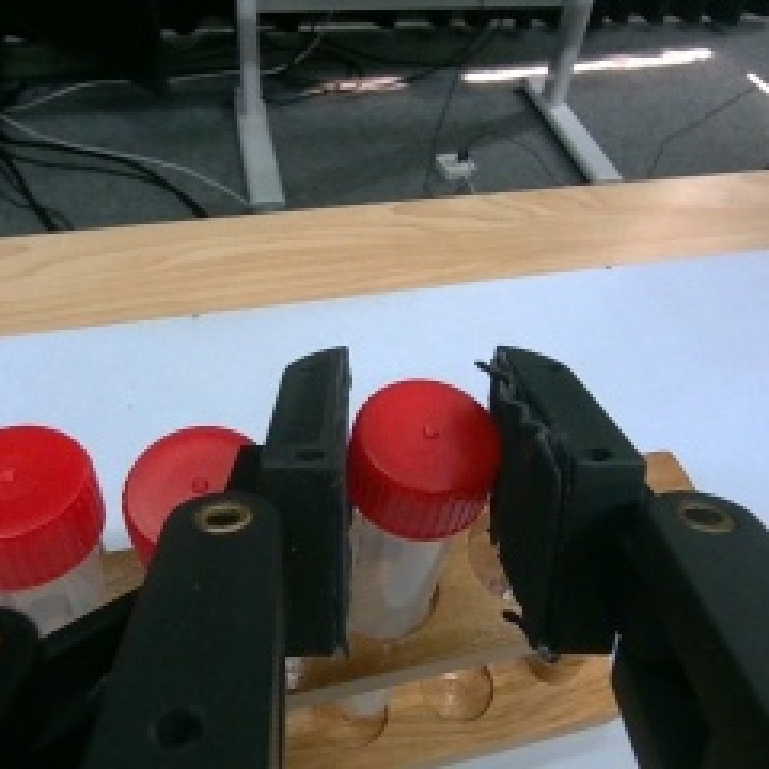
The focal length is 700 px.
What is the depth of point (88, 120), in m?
1.60
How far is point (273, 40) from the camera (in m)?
1.85
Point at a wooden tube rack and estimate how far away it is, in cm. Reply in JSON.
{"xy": [485, 700], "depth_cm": 19.0}
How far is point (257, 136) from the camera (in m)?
1.52
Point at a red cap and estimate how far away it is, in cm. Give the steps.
Pixel: (424, 456)
Edges: (403, 537), (441, 384)
Apparent size = √((441 − 403)² + (537 − 384)²) = 158 px
True size ≈ 2.1 cm
Distance from the camera = focal length × true size / apparent size = 700 × 2.1 / 158 = 9.3 cm
